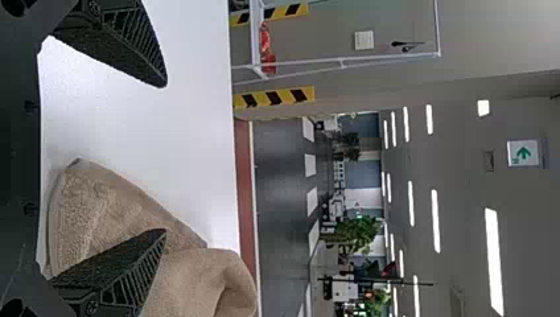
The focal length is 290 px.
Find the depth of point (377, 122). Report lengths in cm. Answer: Point (377, 122) sits about 908.5cm away.
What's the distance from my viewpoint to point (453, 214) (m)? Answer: The depth is 4.846m.
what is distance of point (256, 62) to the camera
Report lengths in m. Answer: Close to 1.795m.
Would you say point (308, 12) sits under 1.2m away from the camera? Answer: No.
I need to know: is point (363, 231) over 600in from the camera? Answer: No.
